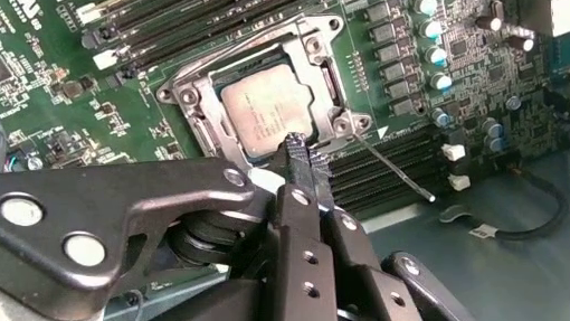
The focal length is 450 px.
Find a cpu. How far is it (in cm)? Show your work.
Location: (262, 113)
Opposite edges: (233, 126), (308, 92)
Apparent size = sqrt((308 - 233)**2 + (126 - 92)**2) = 82 px
Real size ~ 4.3 cm
Distance = focal length * real size / apparent size = 450 * 4.3 / 82 = 23.6 cm
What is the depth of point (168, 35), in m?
0.22
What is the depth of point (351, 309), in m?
0.10
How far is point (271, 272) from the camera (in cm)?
8.8
